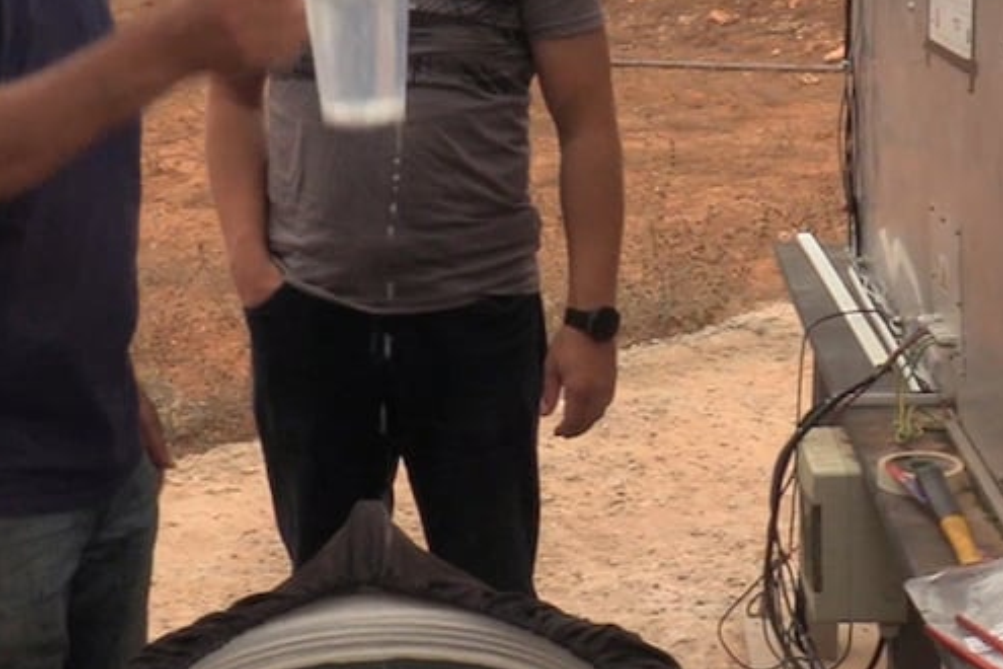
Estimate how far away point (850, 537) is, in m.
2.818
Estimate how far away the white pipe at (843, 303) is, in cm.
346.8
